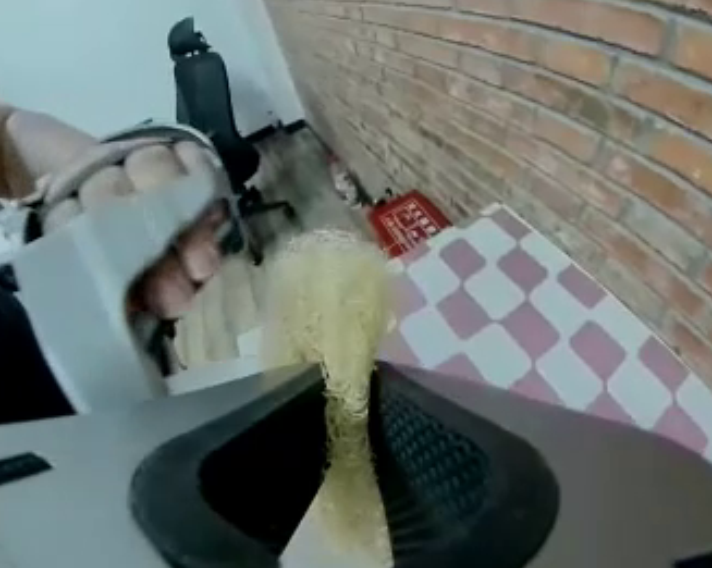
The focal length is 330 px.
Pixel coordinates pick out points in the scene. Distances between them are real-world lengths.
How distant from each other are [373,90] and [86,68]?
2330 millimetres

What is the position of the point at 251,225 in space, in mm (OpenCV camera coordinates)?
(-660, -354, 1996)

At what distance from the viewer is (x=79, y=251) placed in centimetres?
8.4

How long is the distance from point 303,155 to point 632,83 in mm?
2321

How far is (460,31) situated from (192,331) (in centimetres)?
176.8

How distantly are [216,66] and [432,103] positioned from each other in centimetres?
116.2

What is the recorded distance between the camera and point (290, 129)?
101.45 inches

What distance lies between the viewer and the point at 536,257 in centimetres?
55.4

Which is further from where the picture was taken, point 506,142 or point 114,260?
point 506,142

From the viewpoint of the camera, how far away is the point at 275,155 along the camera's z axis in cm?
243.0

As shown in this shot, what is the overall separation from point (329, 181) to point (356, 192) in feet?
1.214

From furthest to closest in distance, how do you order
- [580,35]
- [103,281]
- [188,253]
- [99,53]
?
[99,53]
[580,35]
[188,253]
[103,281]

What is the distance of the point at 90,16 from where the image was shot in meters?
1.389

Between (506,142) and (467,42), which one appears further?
(506,142)

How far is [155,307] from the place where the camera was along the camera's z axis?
0.103 metres

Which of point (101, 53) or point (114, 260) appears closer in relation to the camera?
point (114, 260)

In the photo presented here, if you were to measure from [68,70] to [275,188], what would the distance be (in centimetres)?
184.6

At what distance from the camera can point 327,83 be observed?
4.512 feet

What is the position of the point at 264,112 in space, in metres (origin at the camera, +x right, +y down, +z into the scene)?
(-0.777, -1.412, 2.432)

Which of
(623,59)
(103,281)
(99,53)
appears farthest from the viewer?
(99,53)

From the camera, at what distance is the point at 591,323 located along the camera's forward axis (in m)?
0.466

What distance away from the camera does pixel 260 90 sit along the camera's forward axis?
2.277 metres

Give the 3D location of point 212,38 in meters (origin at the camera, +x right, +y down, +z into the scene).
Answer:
(-1.078, -1.753, 1.849)
